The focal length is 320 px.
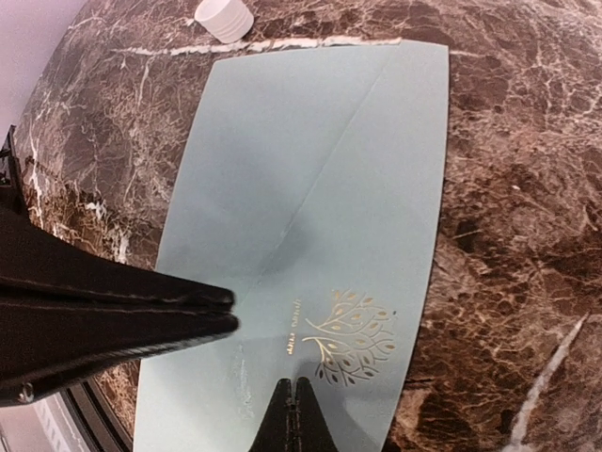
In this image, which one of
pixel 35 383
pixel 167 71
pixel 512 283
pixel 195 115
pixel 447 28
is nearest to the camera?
pixel 35 383

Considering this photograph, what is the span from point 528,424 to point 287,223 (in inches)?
4.27

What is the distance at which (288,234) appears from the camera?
0.378 ft

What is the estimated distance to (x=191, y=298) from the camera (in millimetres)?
64

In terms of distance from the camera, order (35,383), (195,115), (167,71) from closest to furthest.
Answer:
(35,383), (195,115), (167,71)

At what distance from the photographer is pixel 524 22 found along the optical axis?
0.09 m

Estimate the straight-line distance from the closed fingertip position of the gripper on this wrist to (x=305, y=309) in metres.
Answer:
0.03

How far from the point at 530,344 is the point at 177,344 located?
97mm

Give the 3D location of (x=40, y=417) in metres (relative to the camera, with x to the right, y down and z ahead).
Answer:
(-0.222, 0.168, 0.189)

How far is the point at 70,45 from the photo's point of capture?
1.006 feet

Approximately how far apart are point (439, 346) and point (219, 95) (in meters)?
0.14

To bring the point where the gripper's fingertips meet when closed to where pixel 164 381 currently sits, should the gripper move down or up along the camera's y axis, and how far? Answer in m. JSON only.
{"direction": "down", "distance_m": 0.019}

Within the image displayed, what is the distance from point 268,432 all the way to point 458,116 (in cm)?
11.0

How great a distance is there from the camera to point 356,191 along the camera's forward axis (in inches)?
4.20

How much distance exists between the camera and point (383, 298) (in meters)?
0.10

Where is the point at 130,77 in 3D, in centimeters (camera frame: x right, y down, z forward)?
(-11.6, -10.7, 19.5)

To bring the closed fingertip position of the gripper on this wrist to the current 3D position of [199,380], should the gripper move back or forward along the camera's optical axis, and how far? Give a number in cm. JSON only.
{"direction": "forward", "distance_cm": 2.6}

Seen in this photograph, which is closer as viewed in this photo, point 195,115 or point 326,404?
point 326,404

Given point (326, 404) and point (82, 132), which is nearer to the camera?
point (326, 404)

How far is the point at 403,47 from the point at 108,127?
19.2 centimetres

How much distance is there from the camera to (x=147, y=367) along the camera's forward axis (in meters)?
0.14

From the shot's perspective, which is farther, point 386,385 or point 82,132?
point 82,132

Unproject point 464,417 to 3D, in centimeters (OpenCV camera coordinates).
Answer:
(5.3, 5.9, 7.9)

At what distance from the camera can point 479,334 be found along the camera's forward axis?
82mm

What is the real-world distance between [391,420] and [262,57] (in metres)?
0.16

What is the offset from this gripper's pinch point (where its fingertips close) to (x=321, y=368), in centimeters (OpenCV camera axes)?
(0.9, -0.5, 0.6)

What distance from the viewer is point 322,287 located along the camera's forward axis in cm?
10.5
